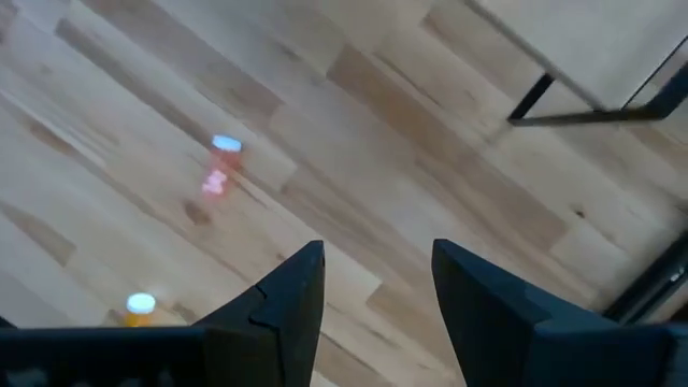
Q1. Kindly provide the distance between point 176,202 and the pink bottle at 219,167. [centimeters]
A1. 6.2 cm.

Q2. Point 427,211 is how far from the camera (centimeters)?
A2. 35.6 cm.

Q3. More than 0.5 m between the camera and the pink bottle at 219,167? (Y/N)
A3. N.

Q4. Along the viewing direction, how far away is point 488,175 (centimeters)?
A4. 34.7 cm.

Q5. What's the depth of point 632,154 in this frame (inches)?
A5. 13.3 in.

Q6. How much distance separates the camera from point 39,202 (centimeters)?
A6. 37.7 cm.

